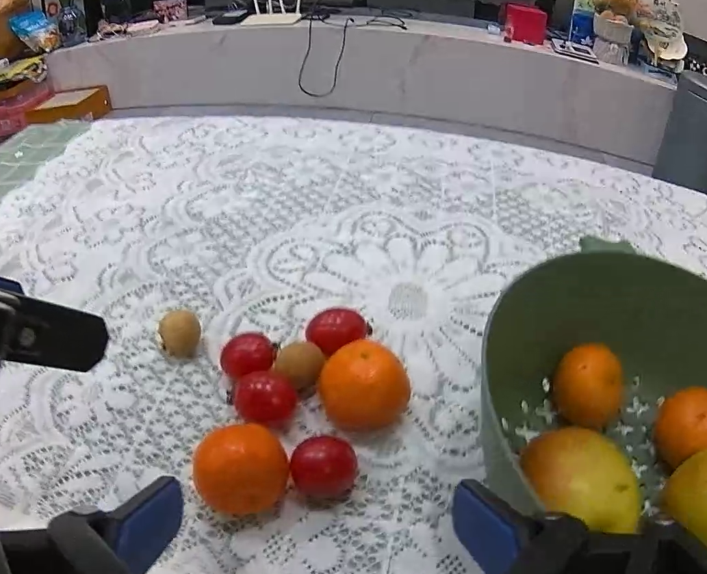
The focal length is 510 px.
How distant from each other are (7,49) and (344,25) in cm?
152.1

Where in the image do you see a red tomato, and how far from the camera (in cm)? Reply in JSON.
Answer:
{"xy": [325, 466], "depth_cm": 21.8}

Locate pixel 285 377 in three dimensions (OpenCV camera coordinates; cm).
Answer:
(-3.6, 4.7, 26.5)

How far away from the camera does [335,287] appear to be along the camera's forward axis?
34.8 centimetres

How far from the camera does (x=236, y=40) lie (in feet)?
5.346

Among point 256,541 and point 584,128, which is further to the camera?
point 584,128

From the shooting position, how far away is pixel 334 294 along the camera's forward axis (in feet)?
1.125

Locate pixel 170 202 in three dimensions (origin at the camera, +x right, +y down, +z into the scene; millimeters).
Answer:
(-164, -81, 443)

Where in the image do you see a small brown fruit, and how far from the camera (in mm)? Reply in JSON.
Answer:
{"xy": [301, 364], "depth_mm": 269}

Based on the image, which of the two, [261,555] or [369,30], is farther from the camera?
[369,30]

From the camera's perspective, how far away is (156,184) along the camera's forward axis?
0.472m

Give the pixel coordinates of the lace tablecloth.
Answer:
(122,232)

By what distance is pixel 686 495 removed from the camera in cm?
18.1

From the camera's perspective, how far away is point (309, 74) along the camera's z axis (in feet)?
5.488

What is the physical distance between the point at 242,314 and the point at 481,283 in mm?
167

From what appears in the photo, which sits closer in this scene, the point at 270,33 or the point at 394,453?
the point at 394,453

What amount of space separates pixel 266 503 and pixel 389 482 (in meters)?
0.063

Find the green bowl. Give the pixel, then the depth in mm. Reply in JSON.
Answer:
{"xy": [669, 315], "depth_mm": 254}

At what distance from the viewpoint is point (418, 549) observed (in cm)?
20.9

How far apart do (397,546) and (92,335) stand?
0.524 feet

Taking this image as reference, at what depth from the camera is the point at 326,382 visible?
25.1cm
